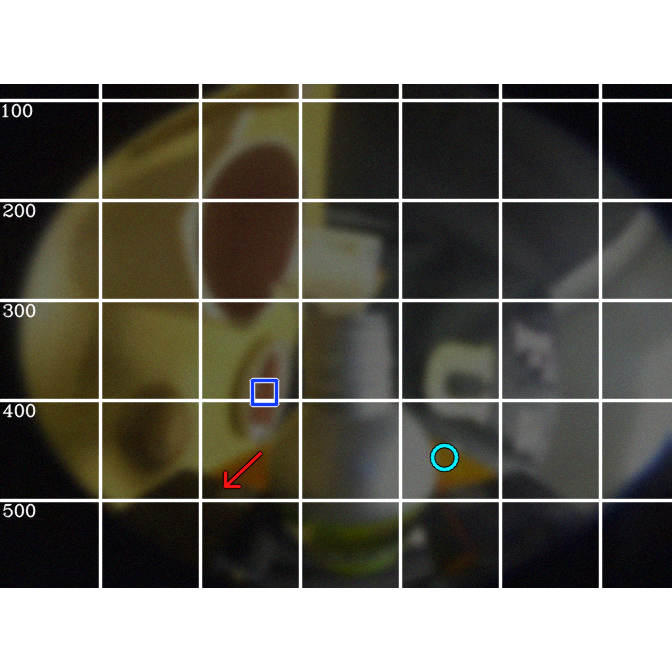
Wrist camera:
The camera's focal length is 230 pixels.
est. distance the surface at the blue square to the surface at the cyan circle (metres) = 0.31
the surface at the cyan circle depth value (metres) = 0.09
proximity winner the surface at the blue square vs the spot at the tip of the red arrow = spot at the tip of the red arrow
